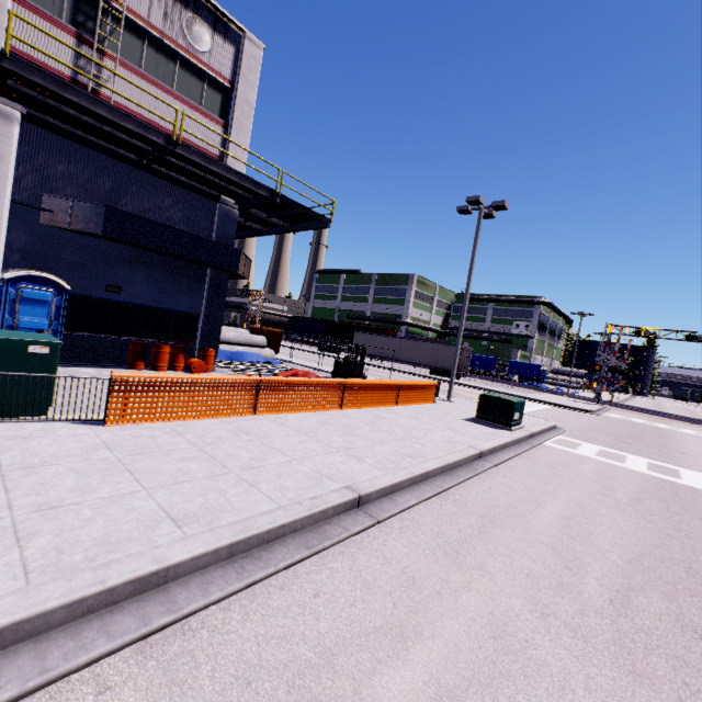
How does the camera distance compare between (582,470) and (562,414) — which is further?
(562,414)

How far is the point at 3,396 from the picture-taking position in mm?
6078

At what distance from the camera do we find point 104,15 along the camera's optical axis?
1208cm

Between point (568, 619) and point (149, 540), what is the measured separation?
453cm

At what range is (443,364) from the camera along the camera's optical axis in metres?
37.4

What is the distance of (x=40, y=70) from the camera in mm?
8797

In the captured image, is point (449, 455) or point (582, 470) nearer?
point (449, 455)

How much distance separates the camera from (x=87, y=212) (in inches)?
456

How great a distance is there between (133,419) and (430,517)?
5891 mm

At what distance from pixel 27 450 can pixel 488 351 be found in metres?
59.6

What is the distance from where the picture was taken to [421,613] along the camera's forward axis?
3.54 meters

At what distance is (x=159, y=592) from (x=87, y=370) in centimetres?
1154

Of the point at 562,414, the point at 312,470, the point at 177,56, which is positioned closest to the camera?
the point at 312,470

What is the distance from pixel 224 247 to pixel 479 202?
12041 millimetres

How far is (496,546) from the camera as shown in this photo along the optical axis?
16.6ft

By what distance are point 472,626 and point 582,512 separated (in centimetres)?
476

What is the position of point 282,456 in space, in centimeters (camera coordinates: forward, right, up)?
(649, -127, -196)

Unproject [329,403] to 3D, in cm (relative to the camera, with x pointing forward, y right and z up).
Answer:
(1115, -68, -165)

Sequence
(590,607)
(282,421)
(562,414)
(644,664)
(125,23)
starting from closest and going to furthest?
(644,664) < (590,607) < (282,421) < (125,23) < (562,414)

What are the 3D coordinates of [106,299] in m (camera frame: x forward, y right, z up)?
(13.30, -9.25, 1.93)

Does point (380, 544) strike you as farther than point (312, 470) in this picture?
No

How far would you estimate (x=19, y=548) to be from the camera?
10.4 feet

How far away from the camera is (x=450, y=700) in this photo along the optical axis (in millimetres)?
2699
